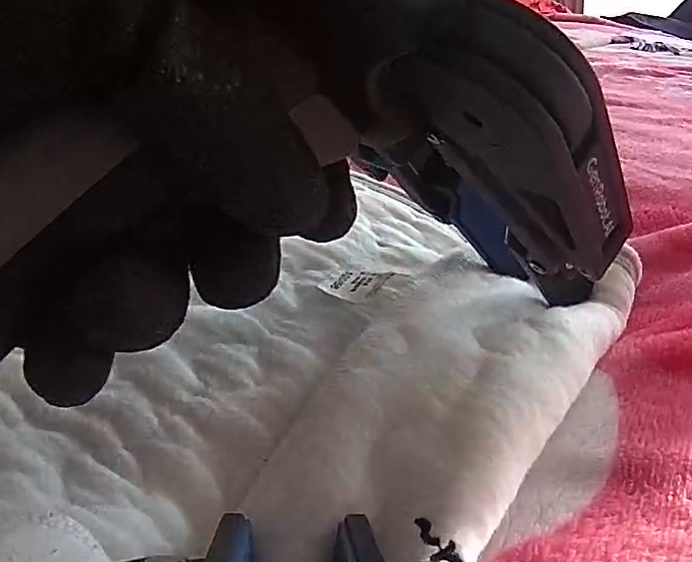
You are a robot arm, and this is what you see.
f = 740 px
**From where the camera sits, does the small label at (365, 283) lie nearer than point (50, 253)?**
no

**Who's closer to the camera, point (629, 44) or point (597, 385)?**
point (597, 385)

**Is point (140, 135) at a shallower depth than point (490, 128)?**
yes

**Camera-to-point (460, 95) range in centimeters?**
15.0 centimeters

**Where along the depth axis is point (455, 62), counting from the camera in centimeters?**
14.3 centimeters

